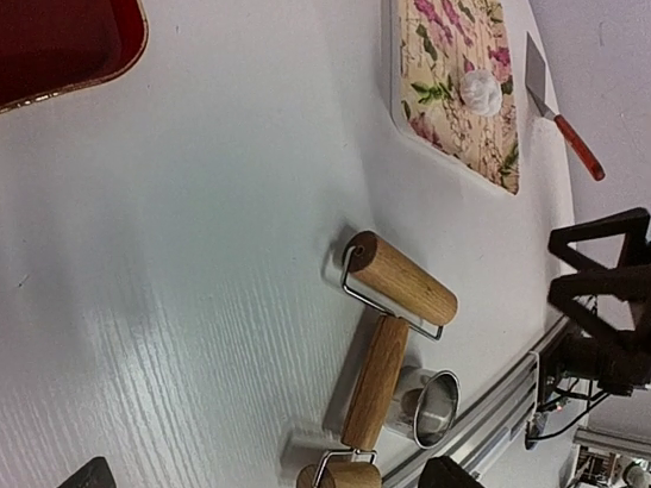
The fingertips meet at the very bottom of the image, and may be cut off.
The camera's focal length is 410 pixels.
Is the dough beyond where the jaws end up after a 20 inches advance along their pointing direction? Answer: nope
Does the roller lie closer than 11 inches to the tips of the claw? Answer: yep
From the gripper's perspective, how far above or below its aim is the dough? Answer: 4.2 inches up
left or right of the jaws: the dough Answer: right
